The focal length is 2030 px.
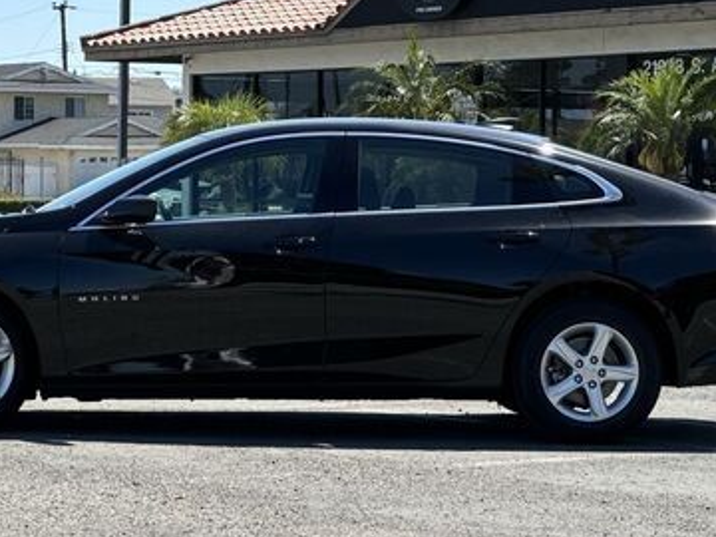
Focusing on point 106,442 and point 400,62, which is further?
point 400,62

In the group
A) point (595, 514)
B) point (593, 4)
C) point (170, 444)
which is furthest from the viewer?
point (593, 4)

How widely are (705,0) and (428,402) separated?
1872 centimetres

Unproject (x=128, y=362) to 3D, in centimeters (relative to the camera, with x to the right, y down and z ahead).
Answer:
(-112, 46, 983)

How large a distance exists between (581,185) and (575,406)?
1.11 metres

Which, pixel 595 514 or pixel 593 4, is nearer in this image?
pixel 595 514

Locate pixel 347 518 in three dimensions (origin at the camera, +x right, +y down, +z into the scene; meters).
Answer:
(-0.04, 0.95, 7.71)

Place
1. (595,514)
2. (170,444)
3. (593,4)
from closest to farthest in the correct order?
(595,514)
(170,444)
(593,4)

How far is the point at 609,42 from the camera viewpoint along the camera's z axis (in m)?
31.3

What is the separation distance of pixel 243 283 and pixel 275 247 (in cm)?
23

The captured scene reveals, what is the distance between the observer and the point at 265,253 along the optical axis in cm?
987

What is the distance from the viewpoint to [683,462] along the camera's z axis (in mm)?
9408

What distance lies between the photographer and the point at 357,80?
113 ft

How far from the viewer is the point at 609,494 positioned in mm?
8380

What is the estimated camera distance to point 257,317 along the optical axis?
9.85 meters

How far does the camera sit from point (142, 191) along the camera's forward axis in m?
10.0

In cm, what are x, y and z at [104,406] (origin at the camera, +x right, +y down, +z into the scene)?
(-143, 78, 1139)

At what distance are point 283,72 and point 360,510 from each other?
28327 millimetres

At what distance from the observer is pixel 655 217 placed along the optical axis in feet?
33.1

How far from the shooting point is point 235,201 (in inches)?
395

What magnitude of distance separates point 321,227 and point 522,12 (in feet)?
71.8

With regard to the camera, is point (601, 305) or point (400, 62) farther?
point (400, 62)

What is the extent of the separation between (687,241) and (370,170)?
159cm
